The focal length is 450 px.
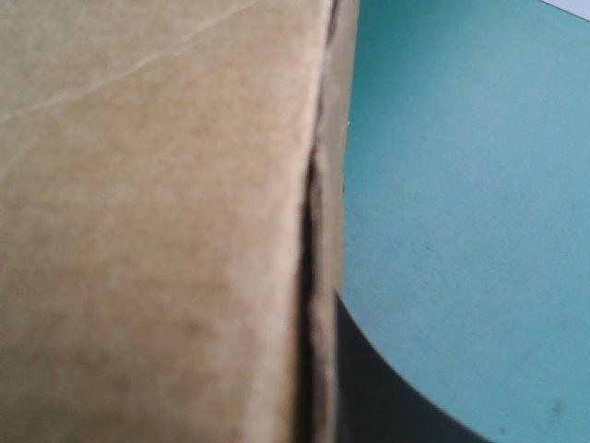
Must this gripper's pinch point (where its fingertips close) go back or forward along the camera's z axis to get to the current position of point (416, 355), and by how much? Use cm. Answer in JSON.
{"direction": "forward", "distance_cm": 15.7}

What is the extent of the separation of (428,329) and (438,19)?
0.288 meters

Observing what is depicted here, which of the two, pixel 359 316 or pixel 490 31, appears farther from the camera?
pixel 490 31

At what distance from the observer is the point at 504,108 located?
1.234 feet

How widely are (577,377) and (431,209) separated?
0.440 feet

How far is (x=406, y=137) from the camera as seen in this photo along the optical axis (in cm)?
35.8

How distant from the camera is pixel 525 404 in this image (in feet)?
0.887

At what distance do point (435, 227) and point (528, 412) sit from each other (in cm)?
12.3

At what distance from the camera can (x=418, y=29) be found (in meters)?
0.417

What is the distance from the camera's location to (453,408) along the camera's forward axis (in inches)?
10.50

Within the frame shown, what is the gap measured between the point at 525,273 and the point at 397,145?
0.127m

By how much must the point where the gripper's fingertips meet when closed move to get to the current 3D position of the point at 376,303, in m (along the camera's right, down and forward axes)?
(0.052, 0.034, 0.171)

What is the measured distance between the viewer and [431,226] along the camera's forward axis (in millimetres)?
322

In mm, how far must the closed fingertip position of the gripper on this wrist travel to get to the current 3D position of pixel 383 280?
189

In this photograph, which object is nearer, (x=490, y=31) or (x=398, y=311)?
(x=398, y=311)

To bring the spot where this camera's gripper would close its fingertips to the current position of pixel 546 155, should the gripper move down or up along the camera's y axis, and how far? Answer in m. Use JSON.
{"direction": "up", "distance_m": 0.067}

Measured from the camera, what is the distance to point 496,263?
31.1cm

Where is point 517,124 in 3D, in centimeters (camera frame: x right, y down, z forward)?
(18.0, -6.1, 36.9)

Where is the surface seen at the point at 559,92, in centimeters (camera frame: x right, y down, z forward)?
(22.3, -9.0, 38.7)

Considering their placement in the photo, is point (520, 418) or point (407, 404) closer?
point (407, 404)

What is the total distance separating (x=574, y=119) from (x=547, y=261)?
5.34 inches

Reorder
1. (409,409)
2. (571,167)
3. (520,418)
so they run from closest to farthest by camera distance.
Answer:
(409,409) < (520,418) < (571,167)

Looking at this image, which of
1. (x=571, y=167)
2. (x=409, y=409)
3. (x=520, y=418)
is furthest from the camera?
(x=571, y=167)

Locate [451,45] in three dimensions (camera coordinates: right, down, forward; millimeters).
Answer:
(140, -138, 409)

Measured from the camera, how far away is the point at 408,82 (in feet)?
1.264

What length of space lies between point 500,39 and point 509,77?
47 mm

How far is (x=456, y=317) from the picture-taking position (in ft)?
0.959
